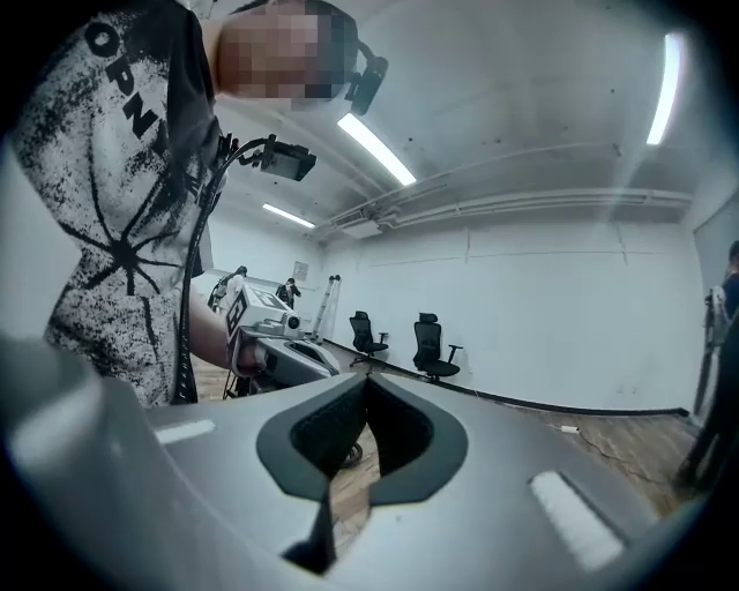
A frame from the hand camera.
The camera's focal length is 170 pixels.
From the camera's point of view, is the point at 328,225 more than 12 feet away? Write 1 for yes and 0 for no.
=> 1
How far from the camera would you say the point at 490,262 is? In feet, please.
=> about 7.7 feet
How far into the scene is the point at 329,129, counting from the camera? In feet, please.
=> about 6.7 feet
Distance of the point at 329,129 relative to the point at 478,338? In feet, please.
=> about 12.6 feet
